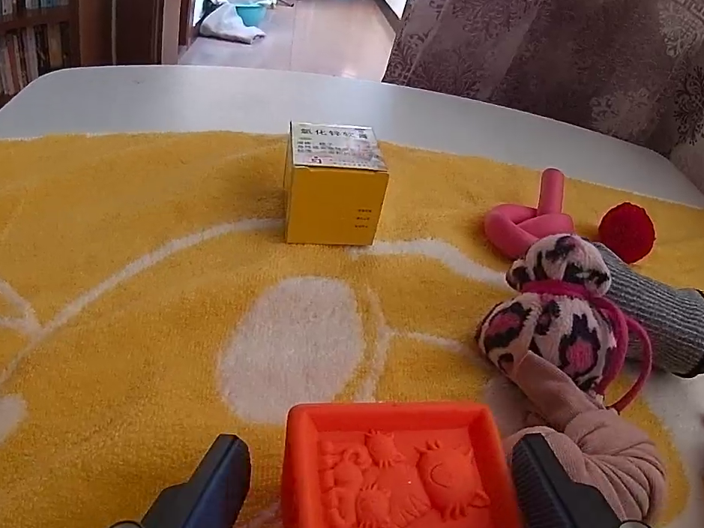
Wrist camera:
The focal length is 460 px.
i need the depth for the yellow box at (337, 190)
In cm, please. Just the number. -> 20.3
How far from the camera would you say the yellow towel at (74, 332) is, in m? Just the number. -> 0.156
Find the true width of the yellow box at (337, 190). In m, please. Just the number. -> 0.046
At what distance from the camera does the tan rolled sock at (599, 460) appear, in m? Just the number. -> 0.132
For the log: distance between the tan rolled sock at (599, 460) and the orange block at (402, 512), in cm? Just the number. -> 7.4
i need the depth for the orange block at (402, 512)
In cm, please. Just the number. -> 9.7
